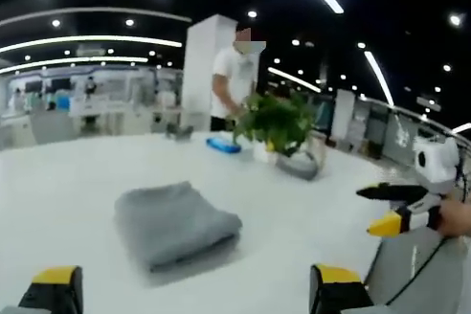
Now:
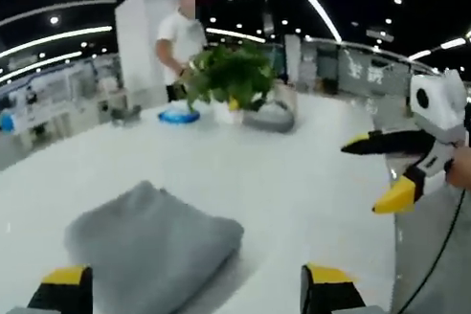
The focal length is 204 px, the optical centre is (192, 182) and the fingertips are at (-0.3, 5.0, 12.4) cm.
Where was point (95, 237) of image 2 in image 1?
[141, 206]
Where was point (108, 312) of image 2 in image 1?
[136, 246]
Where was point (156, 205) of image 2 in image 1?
[189, 197]
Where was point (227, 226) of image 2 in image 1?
[230, 218]
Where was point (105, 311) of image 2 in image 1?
[134, 246]
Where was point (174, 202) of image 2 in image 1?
[201, 199]
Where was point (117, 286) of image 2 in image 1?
[147, 234]
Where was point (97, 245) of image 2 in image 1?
[141, 210]
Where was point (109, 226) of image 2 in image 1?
[153, 201]
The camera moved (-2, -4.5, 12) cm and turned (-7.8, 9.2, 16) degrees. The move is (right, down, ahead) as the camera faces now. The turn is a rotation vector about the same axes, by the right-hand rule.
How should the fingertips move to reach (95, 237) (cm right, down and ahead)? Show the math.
In image 1: (141, 206)
Lens distortion: too large to triangulate
Depth by eye ≈ 23.1 cm
Right of the camera ≈ -12.4 cm
Down from the camera ≈ 7.0 cm
From the fingertips = (right, down, depth) − fingertips = (-12.4, 7.0, 23.1) − (-0.3, 5.0, 12.4) = (-12.1, 2.0, 10.7) cm
Between the fingers? no
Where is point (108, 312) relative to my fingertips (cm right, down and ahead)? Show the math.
In image 1: (136, 246)
Lens distortion: too large to triangulate
Depth by eye ≈ 16.1 cm
Right of the camera ≈ -8.4 cm
Down from the camera ≈ 13.0 cm
From the fingertips = (right, down, depth) − fingertips = (-8.4, 13.0, 16.1) − (-0.3, 5.0, 12.4) = (-8.1, 8.0, 3.7) cm
Between the fingers? no
